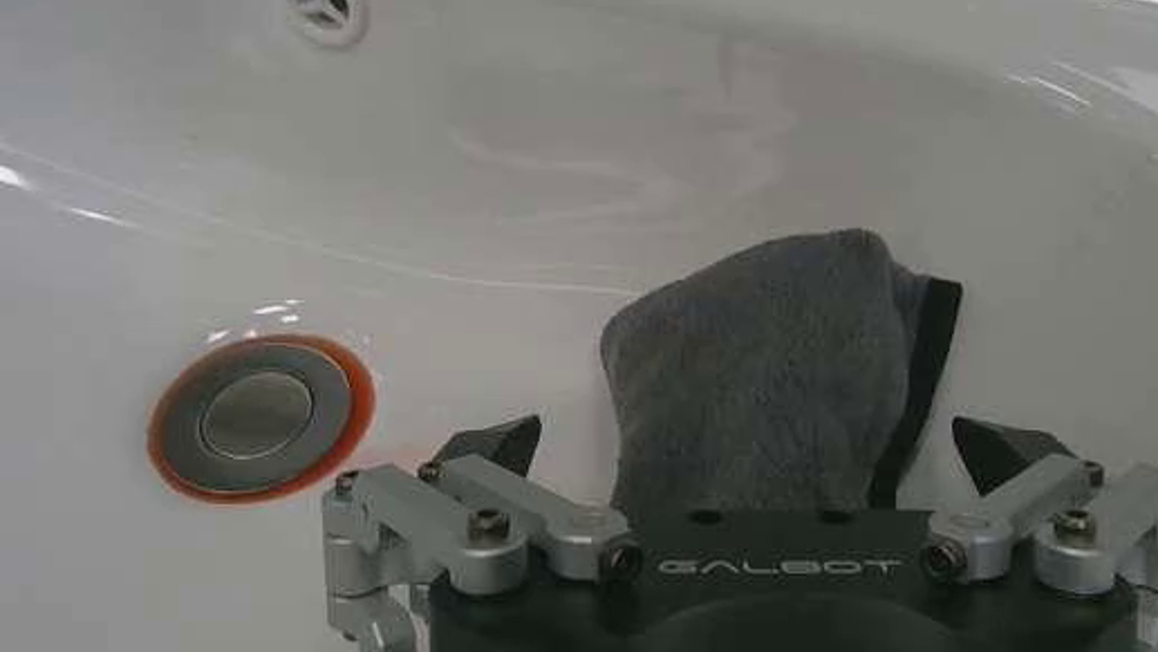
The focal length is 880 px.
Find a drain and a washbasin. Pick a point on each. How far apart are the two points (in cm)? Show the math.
Drain: pixel (260, 415), depth ≈ 29.0 cm
Washbasin: pixel (610, 59), depth ≈ 27.0 cm
Difference across the image ≈ 16.5 cm
Depth difference = 29.0 - 27.0 = 2.0 cm
Distance = sqrt(difference across the image^2 + depth difference^2) = sqrt(16.5^2 + 2.0^2) = 16.6 cm
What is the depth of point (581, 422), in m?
0.29
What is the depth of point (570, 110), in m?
0.28
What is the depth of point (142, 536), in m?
0.27
